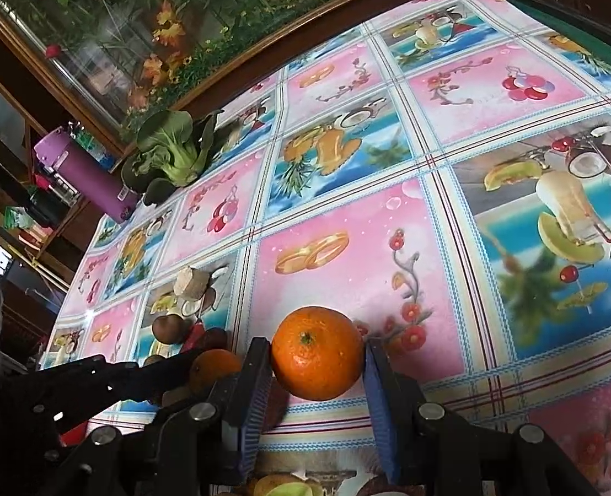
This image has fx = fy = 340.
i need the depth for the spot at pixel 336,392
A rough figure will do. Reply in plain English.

Approximately 11 centimeters.

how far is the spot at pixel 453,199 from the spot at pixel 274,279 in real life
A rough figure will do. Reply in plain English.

About 12 centimeters.

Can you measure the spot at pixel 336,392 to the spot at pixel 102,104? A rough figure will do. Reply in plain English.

Somewhere around 159 centimeters.

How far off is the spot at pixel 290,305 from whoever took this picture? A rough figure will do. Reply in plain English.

It's 19 centimeters away.

